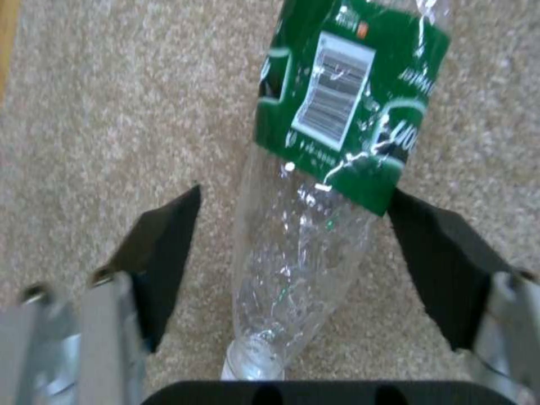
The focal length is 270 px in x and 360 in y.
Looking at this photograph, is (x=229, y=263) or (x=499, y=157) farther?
(x=229, y=263)

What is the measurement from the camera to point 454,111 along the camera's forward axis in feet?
0.424

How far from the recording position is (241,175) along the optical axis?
171 millimetres

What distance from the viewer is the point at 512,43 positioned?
0.121m

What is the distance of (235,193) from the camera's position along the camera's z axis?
0.173 m

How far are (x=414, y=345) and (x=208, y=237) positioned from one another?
4.93 inches

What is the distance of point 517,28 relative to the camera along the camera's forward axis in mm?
121

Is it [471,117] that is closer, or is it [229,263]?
[471,117]

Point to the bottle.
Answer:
(314, 185)

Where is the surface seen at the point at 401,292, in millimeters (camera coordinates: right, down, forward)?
(66, 34, 136)

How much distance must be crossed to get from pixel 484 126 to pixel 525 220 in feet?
0.116

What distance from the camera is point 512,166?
120 millimetres

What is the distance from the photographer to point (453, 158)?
0.129m

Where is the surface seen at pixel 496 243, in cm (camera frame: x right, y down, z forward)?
(10.2, 1.4, 12.2)

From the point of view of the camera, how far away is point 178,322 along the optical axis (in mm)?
187

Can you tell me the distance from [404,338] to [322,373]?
0.150 feet
